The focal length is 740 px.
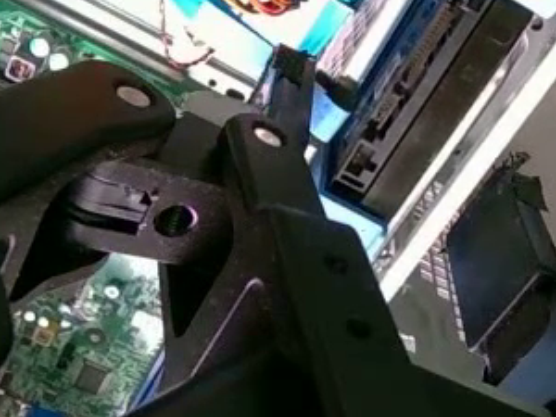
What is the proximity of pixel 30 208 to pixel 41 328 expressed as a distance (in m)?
0.333

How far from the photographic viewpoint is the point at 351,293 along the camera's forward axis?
8.5 centimetres

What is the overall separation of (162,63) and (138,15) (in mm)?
22

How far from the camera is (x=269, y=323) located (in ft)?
0.286

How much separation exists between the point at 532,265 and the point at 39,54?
0.248m

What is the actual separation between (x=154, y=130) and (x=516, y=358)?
0.231 feet

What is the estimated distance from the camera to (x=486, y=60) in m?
0.167

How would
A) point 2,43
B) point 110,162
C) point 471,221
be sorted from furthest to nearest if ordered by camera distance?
point 2,43 > point 471,221 > point 110,162

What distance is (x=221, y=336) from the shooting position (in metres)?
0.099

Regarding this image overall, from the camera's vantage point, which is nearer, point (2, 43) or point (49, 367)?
point (2, 43)

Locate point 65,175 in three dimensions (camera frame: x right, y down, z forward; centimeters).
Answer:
(-2.6, -0.4, 9.2)

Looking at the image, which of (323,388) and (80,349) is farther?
(80,349)

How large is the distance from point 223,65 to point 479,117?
17.0 centimetres

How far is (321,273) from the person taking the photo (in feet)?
0.283

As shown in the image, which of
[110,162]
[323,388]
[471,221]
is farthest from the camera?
[471,221]

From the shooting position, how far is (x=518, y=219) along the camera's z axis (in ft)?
0.458

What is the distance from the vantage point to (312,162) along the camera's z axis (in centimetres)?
19.2

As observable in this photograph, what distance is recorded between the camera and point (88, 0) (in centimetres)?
32.0

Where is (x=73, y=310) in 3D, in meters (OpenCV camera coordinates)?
(-0.106, 0.053, 0.396)

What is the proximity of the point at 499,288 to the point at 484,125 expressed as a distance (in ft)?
0.185

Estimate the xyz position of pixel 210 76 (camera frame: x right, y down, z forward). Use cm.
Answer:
(-2.9, -5.8, 32.9)

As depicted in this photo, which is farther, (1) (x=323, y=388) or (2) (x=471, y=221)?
(2) (x=471, y=221)

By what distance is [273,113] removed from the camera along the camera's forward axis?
0.126 m
